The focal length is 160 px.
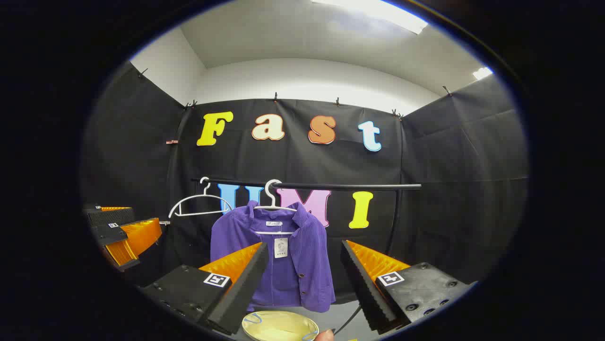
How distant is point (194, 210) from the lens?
2.774 feet

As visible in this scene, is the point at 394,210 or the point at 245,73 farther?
the point at 245,73

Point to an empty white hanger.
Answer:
[198,206]

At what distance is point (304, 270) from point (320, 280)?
0.08m

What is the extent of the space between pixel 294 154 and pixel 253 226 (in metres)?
0.65

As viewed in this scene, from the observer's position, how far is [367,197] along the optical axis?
975mm

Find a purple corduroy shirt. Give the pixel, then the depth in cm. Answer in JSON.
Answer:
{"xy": [293, 265], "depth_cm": 47.7}

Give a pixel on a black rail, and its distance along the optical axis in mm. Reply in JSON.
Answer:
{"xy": [355, 186], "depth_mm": 368}

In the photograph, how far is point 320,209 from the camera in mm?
927

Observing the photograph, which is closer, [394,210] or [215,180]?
[215,180]

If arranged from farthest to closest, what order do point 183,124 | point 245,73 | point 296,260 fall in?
1. point 245,73
2. point 183,124
3. point 296,260

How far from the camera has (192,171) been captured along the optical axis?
882 mm

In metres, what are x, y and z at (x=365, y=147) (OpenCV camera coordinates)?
(0.451, -0.223, 1.032)

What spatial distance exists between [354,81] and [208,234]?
210.0 centimetres

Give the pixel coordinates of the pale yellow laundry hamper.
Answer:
[279,327]

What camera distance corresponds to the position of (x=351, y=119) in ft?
3.48

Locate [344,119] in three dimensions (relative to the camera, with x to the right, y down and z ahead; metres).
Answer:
(0.309, -0.472, 1.055)

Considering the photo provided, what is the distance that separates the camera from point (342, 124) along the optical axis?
104.6cm

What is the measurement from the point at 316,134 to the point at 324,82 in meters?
0.80

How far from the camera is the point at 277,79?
49.03 inches

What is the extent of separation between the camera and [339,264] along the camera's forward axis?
901 millimetres
